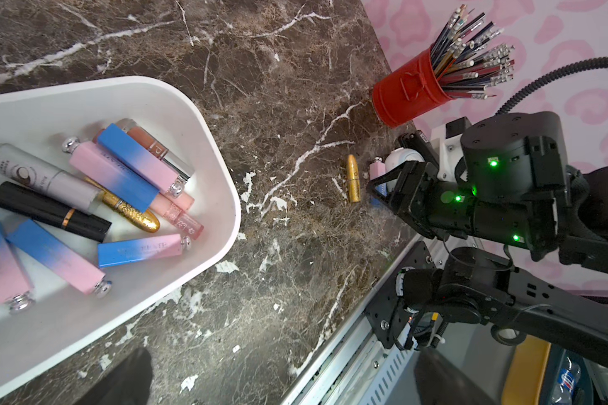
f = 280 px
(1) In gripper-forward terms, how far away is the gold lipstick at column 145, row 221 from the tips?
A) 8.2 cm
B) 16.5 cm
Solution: B) 16.5 cm
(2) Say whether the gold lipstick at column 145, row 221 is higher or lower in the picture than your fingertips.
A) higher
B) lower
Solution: A) higher
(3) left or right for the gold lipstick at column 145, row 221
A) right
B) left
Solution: B) left
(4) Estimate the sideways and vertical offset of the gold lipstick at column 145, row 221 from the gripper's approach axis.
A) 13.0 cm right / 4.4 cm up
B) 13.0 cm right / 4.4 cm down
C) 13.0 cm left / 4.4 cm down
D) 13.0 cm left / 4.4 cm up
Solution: C) 13.0 cm left / 4.4 cm down
